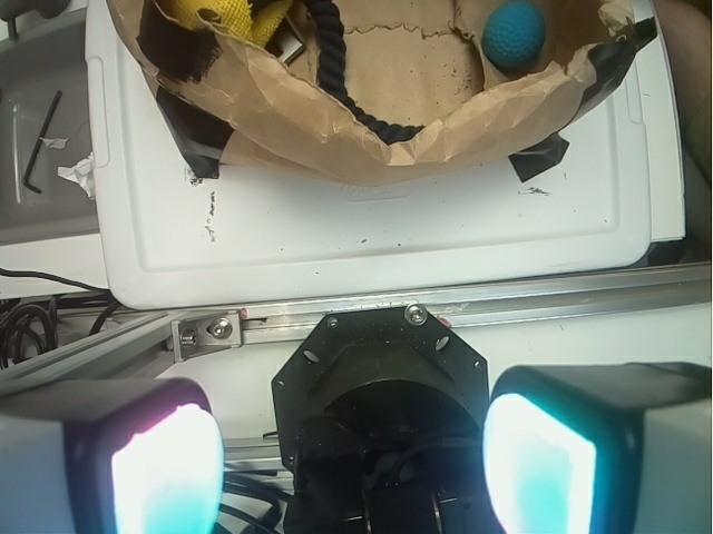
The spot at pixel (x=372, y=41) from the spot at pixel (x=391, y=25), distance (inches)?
Going straight from the spot at pixel (x=372, y=41) to the spot at pixel (x=391, y=25) covers 0.6 inches.

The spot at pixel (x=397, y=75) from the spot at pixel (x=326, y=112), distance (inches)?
Going straight from the spot at pixel (x=397, y=75) to the spot at pixel (x=326, y=112) covers 5.2 inches.

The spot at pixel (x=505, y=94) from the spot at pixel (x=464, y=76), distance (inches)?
Going straight from the spot at pixel (x=505, y=94) to the spot at pixel (x=464, y=76) covers 4.7 inches.

